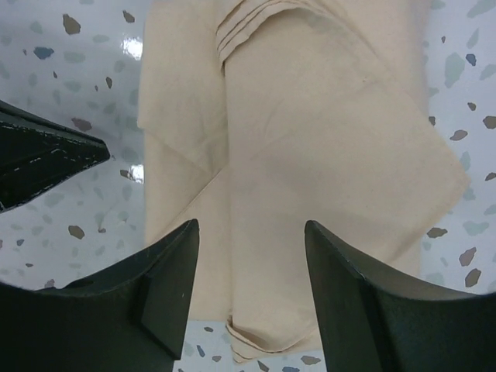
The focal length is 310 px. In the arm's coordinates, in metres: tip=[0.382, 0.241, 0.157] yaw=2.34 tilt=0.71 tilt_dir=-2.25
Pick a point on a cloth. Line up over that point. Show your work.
Cloth: at (283, 118)
Where the gripper would land: (263, 197)
Offset right in the picture ≈ 0.015 m
Offset up in the picture ≈ 0.055 m
Picture right, in the arm's axes = (cos(yaw), sin(yaw)) = (cos(2.34), sin(2.34)) = (-0.696, 0.718)
Picture up, in the arm's axes = (-sin(yaw), cos(yaw)) = (-0.718, -0.696)
Move = offset right × picture right + offset up × picture up = 0.015 × (-0.696, 0.718) + 0.055 × (-0.718, -0.696) = (-0.050, -0.028) m
Goal = tip + move = (0.382, 0.241) + (-0.050, -0.028) = (0.332, 0.213) m
Length of the move = √((-0.050)² + (-0.028)²) = 0.057 m
Lined up before moving (within 0.02 m)? 0.057 ≥ 0.02, so no
